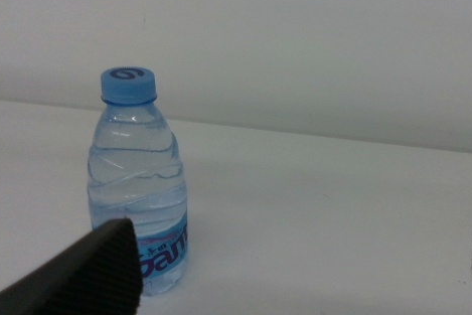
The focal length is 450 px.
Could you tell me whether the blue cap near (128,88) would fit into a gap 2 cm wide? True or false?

False.

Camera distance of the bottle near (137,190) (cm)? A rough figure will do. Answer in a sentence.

The bottle near (137,190) is at a depth of 29 cm.

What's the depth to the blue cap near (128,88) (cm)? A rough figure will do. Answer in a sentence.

The camera sees the blue cap near (128,88) at a depth of 27 cm.

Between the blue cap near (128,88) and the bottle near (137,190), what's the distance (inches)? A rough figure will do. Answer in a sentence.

The blue cap near (128,88) and the bottle near (137,190) sit about 3 in from each other.

